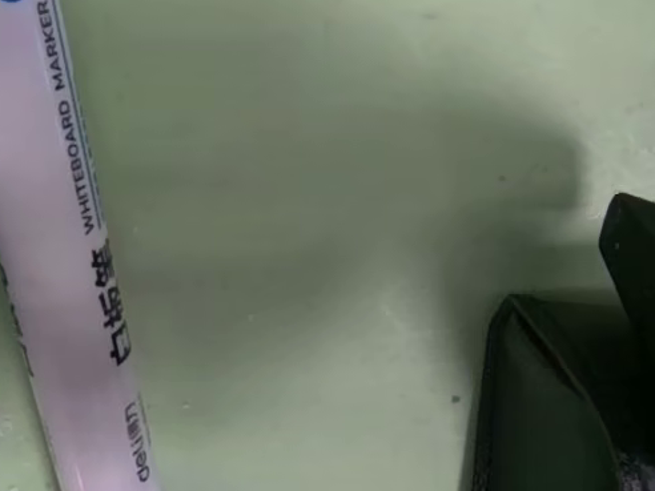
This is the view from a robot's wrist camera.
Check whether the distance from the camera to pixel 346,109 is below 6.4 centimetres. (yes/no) no
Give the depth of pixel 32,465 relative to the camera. 14.2 centimetres
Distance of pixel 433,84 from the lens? 13.0 centimetres
